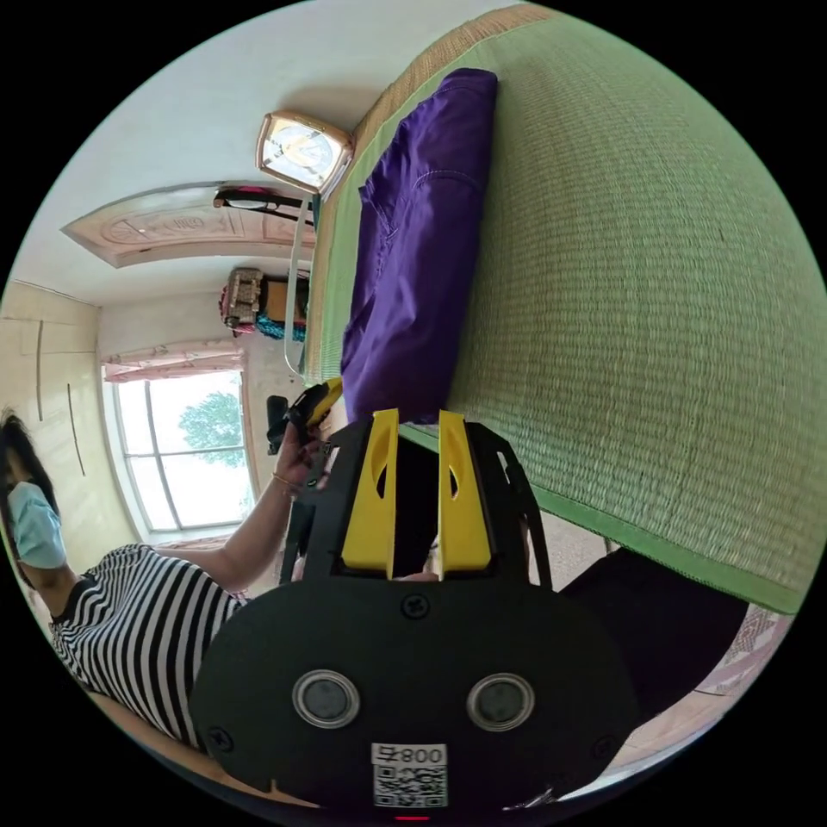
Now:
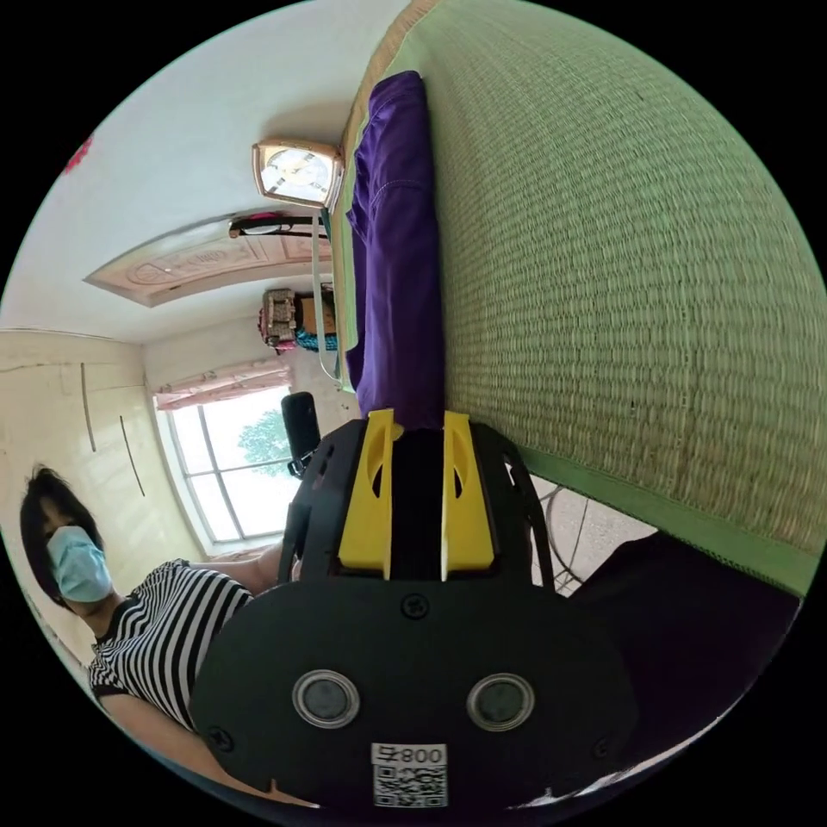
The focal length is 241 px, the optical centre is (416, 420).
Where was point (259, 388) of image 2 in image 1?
[211, 369]
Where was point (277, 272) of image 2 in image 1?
[250, 250]
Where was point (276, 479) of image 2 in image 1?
[214, 467]
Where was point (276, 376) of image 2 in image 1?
[230, 358]
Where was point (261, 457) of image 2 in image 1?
[200, 441]
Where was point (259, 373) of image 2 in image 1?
[212, 353]
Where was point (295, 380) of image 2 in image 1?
[247, 365]
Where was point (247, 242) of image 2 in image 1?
[228, 214]
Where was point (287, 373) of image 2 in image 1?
[240, 357]
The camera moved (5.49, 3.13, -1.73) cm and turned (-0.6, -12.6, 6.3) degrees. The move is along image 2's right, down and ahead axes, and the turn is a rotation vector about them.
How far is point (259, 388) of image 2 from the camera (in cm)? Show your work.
Same point in image 1: (211, 369)
Lens distortion: too large to triangulate
Depth by eye ~ 252.8 cm
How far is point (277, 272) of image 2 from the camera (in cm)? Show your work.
Same point in image 1: (250, 250)
Lens distortion: too large to triangulate
Depth by eye ~ 157.9 cm
